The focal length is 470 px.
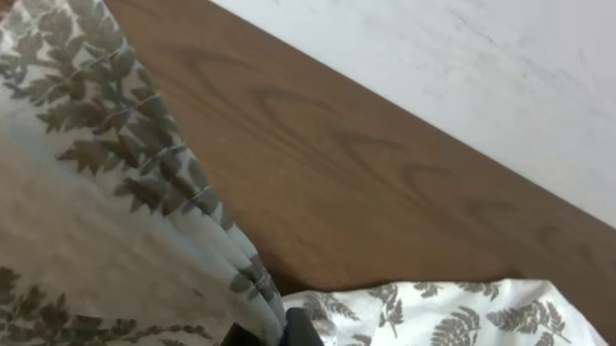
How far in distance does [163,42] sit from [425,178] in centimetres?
34.7

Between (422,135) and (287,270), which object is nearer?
(287,270)

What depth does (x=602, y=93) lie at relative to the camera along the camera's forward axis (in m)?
0.582

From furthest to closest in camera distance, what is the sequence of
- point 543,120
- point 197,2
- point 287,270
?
1. point 543,120
2. point 197,2
3. point 287,270

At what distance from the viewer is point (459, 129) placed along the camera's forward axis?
654 millimetres

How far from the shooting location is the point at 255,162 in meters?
0.458

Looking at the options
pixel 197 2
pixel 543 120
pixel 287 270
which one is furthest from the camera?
pixel 543 120

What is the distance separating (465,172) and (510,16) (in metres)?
0.209

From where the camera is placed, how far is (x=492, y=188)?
0.659m

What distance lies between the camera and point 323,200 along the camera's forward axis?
48.4 cm

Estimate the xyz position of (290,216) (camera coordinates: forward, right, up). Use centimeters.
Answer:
(45.1, -1.8, -4.2)

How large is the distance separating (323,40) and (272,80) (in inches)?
3.53

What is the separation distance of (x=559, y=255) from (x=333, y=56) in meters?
0.414

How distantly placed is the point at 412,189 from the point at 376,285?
0.473 feet

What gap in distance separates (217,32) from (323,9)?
12.3 cm

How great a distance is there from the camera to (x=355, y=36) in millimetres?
554

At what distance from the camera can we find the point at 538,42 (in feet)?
1.761

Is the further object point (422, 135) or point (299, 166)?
point (422, 135)

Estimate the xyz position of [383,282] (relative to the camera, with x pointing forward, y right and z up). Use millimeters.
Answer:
(477, 74, -110)

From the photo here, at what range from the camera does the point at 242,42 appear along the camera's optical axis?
0.527 metres

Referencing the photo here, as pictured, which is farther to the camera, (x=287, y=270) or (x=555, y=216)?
(x=555, y=216)

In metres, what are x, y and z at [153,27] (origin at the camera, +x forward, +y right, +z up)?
(0.466, -0.161, 0.150)

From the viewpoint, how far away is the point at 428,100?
0.621 meters
